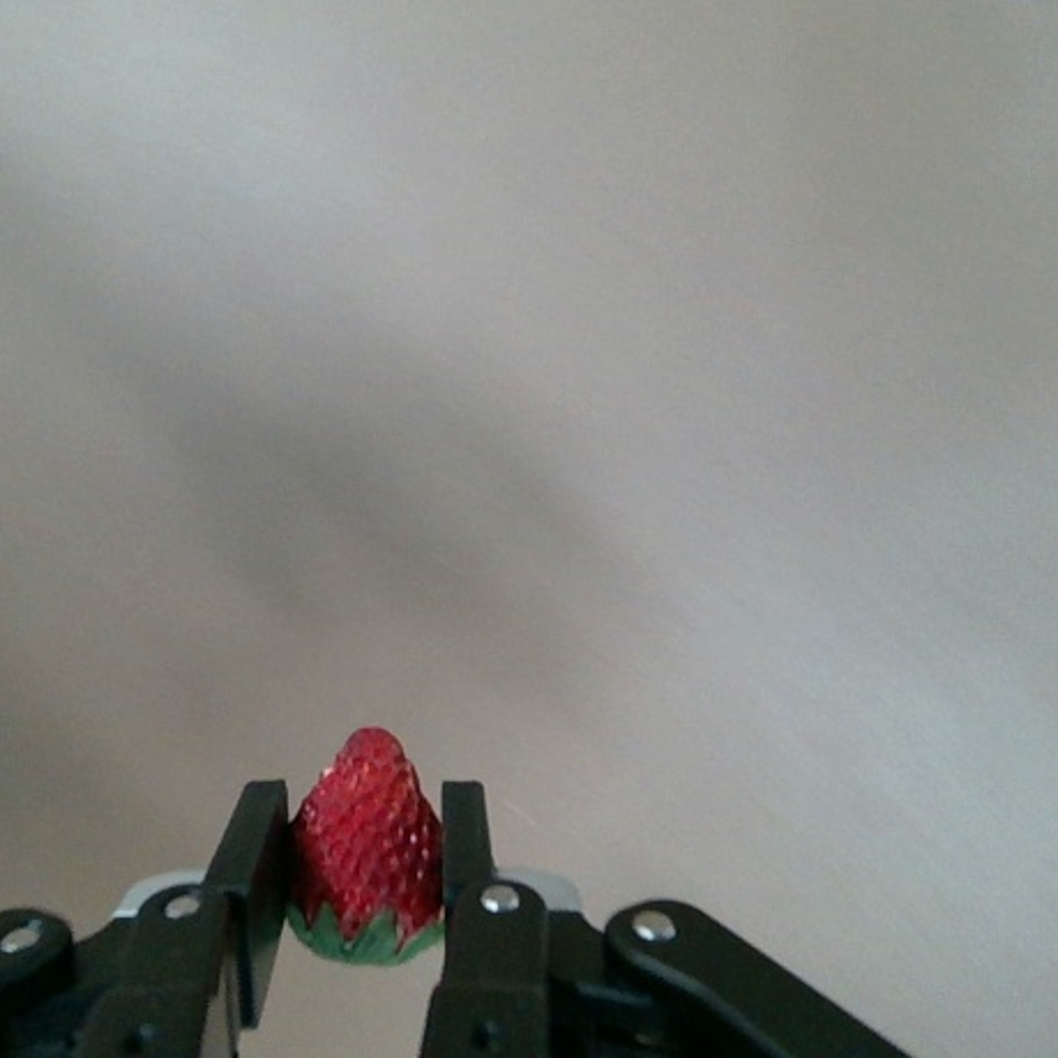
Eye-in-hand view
What's the depth of the red strawberry in this frame in meters? Leave out the unit. 0.139
How much is the width of the red strawberry in meters? Leave out the unit. 0.024
Give me the longest visible dimension of the red strawberry. Report lengths in meters. Leave out the unit. 0.038
